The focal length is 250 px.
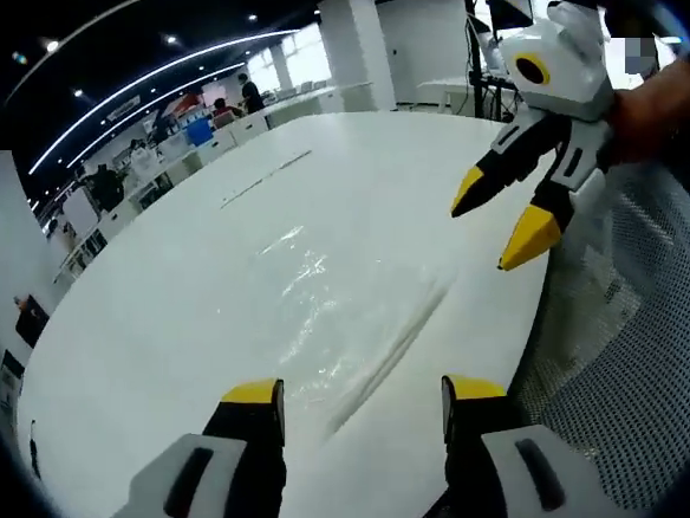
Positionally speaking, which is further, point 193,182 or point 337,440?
point 193,182

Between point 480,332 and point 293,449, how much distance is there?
0.603 ft

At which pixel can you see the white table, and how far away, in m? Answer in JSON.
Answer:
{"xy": [151, 335], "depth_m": 0.271}

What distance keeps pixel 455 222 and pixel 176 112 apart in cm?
637.4

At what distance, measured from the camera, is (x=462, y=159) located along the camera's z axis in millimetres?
438

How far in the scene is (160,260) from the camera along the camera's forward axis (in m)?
0.422

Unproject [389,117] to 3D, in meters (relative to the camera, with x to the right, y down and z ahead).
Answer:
(0.156, -0.520, 0.806)

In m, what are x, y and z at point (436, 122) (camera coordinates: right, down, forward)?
(0.287, -0.441, 0.678)

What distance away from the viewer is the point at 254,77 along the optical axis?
432.9 centimetres

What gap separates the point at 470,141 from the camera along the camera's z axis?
1.687 ft

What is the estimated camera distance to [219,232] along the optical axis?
42.6 centimetres

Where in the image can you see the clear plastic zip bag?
[311, 305]

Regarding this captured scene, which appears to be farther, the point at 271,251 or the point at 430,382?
the point at 271,251

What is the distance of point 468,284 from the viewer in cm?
22.8

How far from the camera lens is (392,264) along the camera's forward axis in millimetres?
271

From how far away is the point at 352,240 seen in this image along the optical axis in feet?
1.042

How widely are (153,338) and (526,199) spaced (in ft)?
1.950

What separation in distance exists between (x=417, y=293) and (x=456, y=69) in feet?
15.204

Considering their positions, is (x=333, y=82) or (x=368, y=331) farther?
(x=333, y=82)
